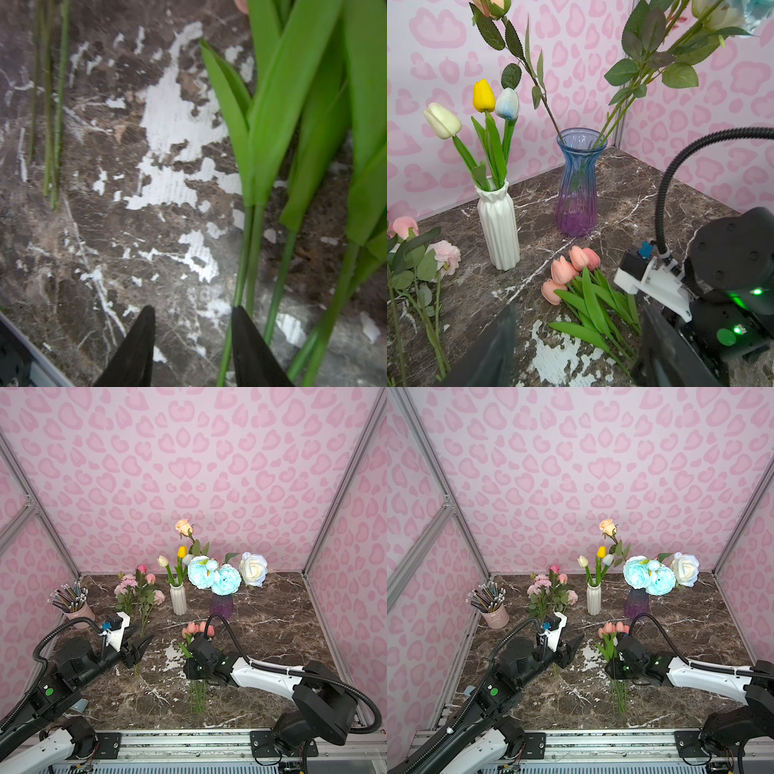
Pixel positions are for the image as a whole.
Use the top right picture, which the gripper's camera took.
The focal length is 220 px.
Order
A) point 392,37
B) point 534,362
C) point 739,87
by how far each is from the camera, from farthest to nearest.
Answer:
1. point 739,87
2. point 392,37
3. point 534,362

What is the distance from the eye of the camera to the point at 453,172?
1.909ft

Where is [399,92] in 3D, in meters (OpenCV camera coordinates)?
(-0.372, -0.195, 0.439)

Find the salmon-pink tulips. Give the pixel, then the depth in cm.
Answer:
[560, 271], 40.1 cm

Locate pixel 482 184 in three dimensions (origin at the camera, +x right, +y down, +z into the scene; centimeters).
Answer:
(-15.3, -1.4, 33.7)

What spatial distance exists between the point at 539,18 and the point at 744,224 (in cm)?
63.0

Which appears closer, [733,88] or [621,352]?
[621,352]

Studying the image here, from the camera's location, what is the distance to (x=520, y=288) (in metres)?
0.420

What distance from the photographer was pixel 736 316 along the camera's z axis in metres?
0.195

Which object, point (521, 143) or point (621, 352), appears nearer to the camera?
point (621, 352)

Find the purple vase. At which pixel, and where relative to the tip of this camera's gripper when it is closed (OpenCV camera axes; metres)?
(578, 187), offset (-0.005, -0.061, 0.363)

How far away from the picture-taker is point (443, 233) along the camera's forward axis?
509 mm

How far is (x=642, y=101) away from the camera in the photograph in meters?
0.836

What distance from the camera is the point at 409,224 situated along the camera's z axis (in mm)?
443

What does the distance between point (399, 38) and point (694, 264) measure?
0.596m

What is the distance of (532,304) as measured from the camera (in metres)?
0.399

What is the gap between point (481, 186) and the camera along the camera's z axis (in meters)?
0.342

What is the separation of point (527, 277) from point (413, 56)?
0.476 m

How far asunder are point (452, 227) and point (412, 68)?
332mm

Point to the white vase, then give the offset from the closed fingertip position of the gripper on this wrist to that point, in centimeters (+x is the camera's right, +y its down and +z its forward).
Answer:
(499, 231), offset (-14.3, 1.2, 28.6)
